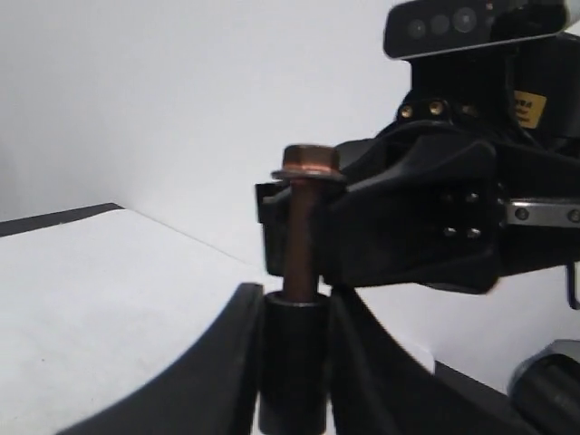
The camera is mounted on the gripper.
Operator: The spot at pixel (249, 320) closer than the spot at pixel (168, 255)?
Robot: yes
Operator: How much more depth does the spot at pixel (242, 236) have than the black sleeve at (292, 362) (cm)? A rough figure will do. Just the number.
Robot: 66
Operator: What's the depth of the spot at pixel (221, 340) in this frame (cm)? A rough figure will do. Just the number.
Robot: 9
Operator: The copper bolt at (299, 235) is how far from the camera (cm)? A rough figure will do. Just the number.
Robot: 11
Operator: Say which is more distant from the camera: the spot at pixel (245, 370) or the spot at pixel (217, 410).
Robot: spot at pixel (245, 370)
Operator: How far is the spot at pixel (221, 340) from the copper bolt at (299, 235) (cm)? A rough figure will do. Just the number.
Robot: 3
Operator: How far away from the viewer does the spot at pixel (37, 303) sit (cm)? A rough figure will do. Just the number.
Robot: 50
